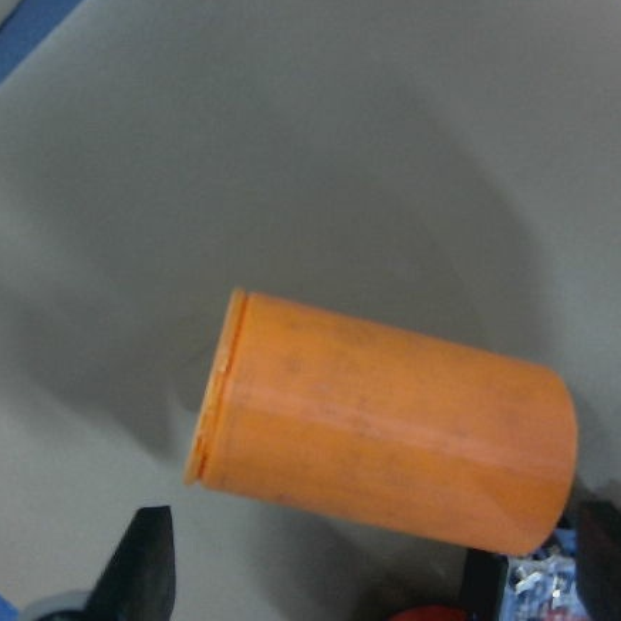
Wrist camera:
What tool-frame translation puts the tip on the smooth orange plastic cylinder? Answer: 0.1in to the right, 1.2in up and 0.8in back.
